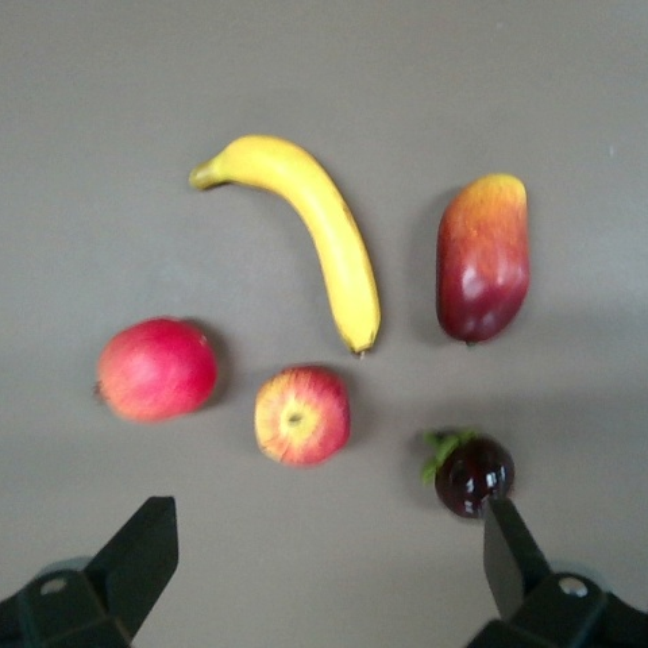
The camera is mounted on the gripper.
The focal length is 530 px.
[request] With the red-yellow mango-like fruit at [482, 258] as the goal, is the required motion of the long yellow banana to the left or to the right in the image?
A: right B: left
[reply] A
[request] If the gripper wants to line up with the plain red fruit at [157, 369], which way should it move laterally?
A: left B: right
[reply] A
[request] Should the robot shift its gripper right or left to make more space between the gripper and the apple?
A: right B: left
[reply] A
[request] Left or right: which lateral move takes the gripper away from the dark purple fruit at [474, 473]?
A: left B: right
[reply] A
